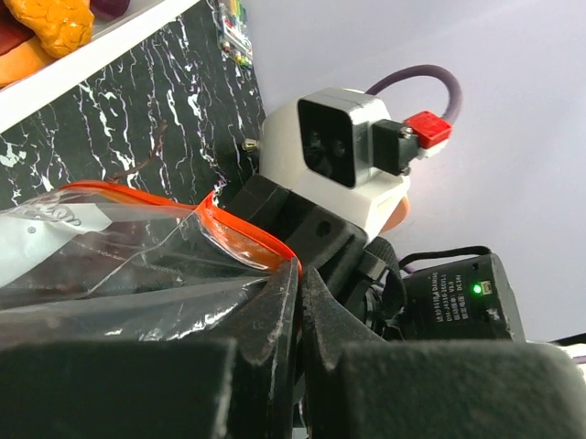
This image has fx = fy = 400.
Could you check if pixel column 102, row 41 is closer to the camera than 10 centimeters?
No.
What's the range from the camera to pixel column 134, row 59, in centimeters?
About 51.4 centimeters.
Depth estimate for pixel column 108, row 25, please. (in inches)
About 17.6 inches.
